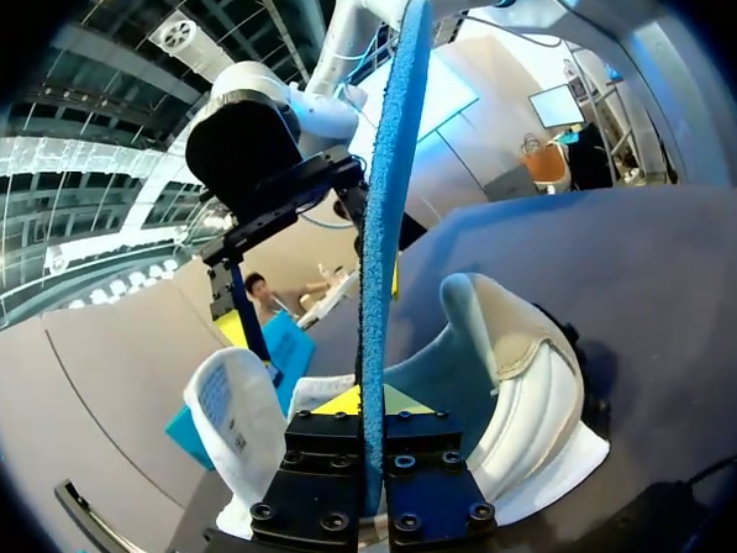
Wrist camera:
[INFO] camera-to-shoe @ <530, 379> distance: 0.07 meters
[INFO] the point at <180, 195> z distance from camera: 5.41 meters
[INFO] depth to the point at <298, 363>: 0.57 meters
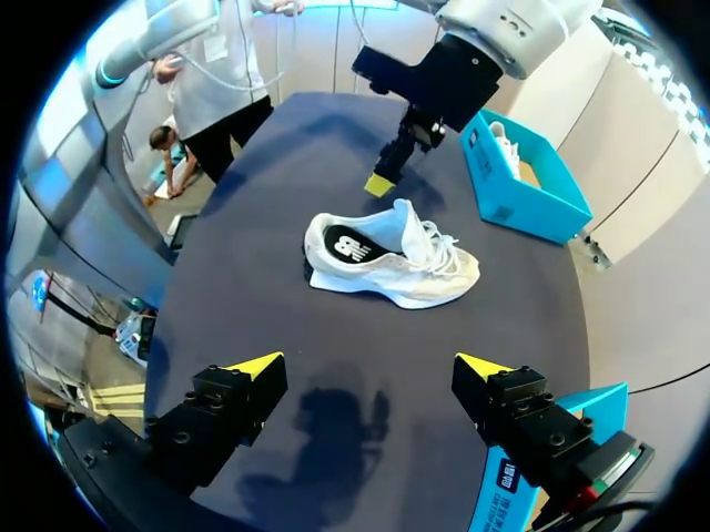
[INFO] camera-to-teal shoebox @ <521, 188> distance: 0.38 meters
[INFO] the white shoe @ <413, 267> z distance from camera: 0.31 meters
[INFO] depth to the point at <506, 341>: 0.37 meters
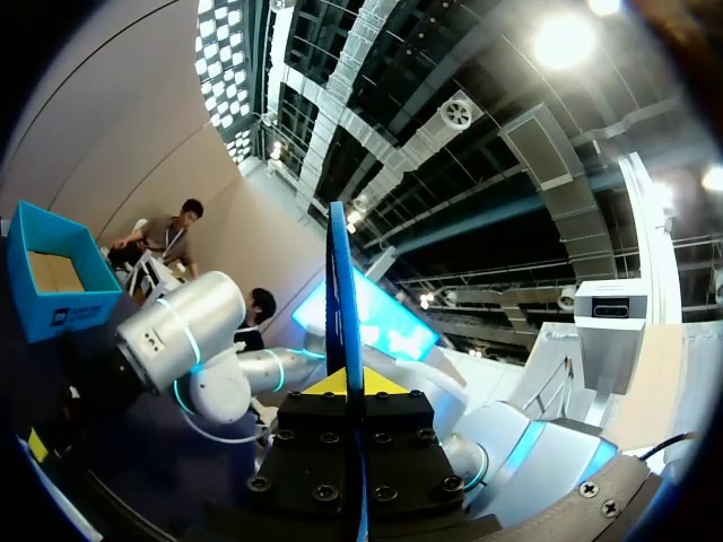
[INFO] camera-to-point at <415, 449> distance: 0.06 meters
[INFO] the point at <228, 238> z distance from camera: 2.09 meters
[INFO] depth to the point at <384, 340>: 1.82 meters
